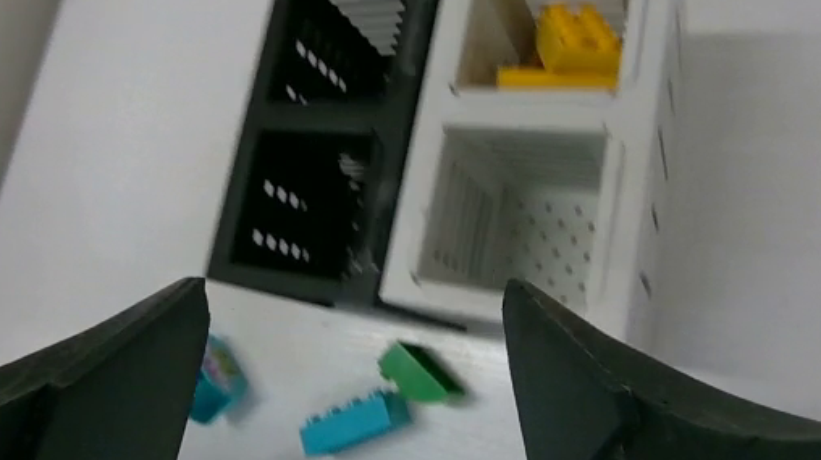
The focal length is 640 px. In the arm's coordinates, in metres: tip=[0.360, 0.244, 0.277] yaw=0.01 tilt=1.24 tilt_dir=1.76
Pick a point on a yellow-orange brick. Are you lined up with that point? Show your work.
Yellow-orange brick: at (574, 39)
Spot straight below the gripper: (583, 374)
Offset right in the image ≈ 0.033 m
Offset up in the image ≈ 0.147 m
Image right, in the arm's axes = (cos(yaw), sin(yaw)) = (cos(0.01), sin(0.01)) = (1.000, 0.010)
Image up, in the arm's axes = (-sin(yaw), cos(yaw)) = (-0.010, 1.000)
Move = offset right × image right + offset up × image up = 0.033 × (1.000, 0.010) + 0.147 × (-0.010, 1.000) = (0.032, 0.147) m
New position = tip + move = (0.360, 0.244) + (0.032, 0.147) = (0.392, 0.391) m
Length of the move = √(0.032² + 0.147²) = 0.150 m
Lined up (within 0.02 m)? 0.150 ≥ 0.02, so no
